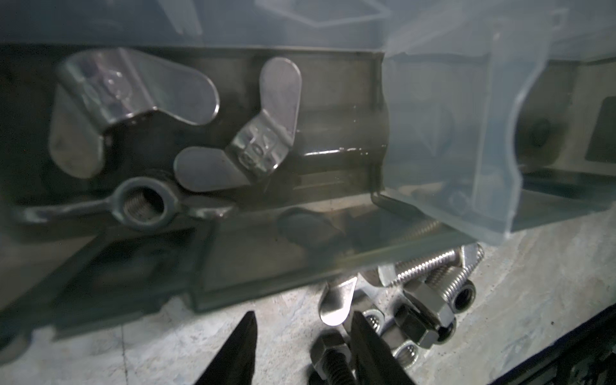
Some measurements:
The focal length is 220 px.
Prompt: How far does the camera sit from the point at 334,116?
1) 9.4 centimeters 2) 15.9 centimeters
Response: 1

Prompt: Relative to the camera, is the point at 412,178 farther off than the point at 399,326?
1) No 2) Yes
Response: 1

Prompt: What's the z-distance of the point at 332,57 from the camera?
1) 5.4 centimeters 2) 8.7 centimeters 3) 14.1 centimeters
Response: 2

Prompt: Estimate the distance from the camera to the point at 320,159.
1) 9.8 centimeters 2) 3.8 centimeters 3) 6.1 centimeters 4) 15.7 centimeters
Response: 1

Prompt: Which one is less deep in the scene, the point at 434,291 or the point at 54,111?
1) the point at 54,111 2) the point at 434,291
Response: 1

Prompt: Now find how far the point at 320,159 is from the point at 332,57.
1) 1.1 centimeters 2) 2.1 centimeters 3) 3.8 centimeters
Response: 3

